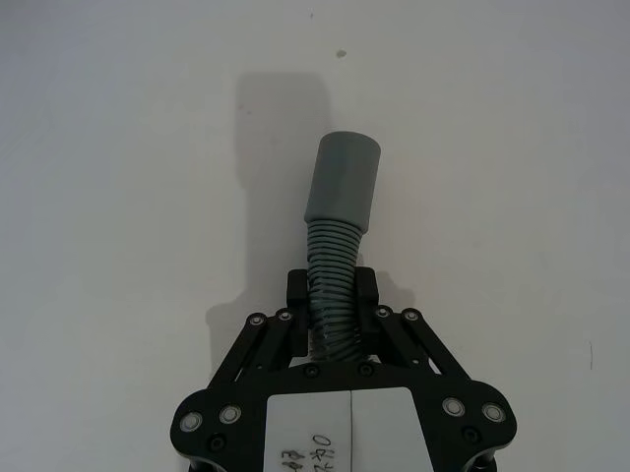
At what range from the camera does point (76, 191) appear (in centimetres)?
18.8

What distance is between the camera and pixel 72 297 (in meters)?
0.177

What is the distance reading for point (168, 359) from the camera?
0.175 metres

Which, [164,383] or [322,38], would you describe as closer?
[164,383]

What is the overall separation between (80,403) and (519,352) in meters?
0.203

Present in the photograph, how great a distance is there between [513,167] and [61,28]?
0.254m

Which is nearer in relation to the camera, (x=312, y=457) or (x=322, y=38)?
(x=312, y=457)

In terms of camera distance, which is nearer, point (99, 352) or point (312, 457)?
point (312, 457)

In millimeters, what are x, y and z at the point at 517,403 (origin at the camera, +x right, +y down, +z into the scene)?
(94, 79, 180)

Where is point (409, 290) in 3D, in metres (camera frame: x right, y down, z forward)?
(0.045, 0.027, 0.189)

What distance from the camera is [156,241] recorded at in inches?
7.30

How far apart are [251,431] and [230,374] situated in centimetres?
3.1

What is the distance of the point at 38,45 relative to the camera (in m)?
0.202

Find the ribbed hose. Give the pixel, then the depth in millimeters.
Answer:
(330, 265), 164 millimeters

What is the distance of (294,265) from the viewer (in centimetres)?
18.8

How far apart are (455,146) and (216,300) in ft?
0.484

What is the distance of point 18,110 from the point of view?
7.66 inches

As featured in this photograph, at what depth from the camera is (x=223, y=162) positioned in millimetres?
197
